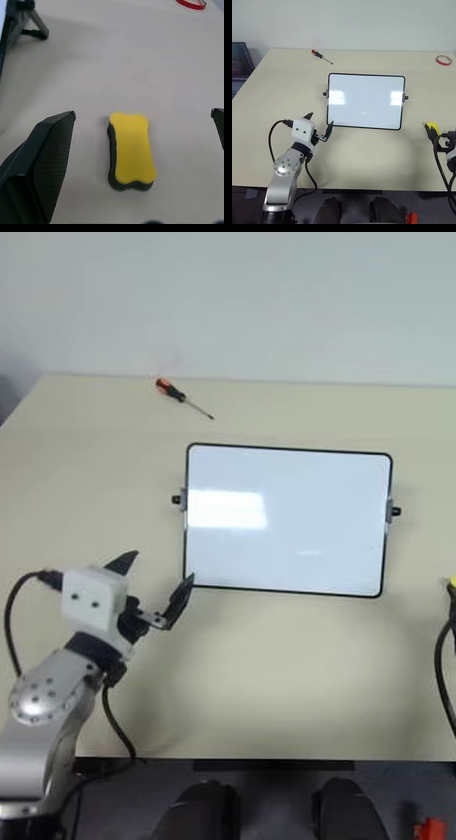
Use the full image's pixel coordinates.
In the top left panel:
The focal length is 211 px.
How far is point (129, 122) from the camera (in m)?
0.203
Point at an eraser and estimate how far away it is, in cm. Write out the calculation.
Location: (132, 151)
Edges: (130, 114), (132, 188)
Size in pixels = sqrt((132 - 130)^2 + (188 - 114)^2) = 74 px
Real size: about 6.9 cm
Distance = focal length * real size / size in pixels = 211 * 6.9 / 74 = 19.7 cm
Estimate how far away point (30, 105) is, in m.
0.213
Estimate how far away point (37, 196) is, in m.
0.062
